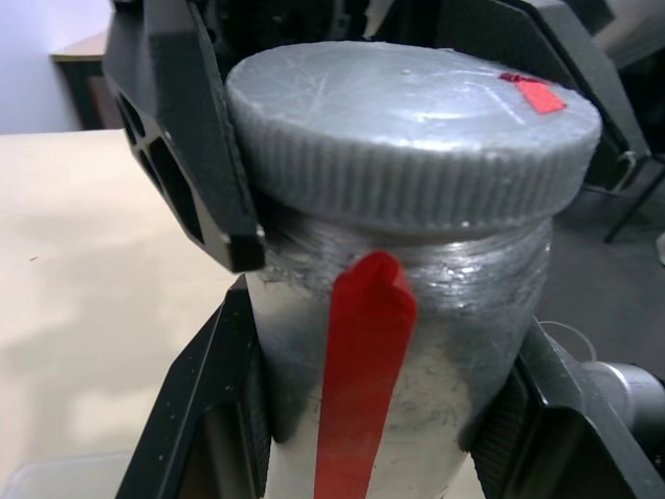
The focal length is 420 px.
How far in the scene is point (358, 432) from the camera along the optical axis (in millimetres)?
61

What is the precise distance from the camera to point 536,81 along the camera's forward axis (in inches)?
2.35

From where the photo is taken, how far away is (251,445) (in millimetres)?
63

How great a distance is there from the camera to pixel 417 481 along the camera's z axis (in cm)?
7.1

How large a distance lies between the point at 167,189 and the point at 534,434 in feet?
0.21

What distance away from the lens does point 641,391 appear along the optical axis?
0.31 m

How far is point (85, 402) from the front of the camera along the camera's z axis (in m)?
0.29

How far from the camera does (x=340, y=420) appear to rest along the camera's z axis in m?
0.06

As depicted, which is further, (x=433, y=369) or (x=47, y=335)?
(x=47, y=335)

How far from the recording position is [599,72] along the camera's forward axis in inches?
2.50

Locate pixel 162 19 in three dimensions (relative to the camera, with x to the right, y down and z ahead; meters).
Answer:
(-0.025, -0.034, 0.061)

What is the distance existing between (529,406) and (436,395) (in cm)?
1.4

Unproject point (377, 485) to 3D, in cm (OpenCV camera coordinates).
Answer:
(0.8, 4.0, 6.9)

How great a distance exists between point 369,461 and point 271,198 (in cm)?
4.4

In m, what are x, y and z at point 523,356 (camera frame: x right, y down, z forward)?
(0.030, 0.017, 0.064)

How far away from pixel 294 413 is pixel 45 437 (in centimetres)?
29.3

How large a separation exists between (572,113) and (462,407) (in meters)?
0.04

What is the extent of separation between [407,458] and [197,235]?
1.88 inches

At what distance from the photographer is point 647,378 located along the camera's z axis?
1.051 ft
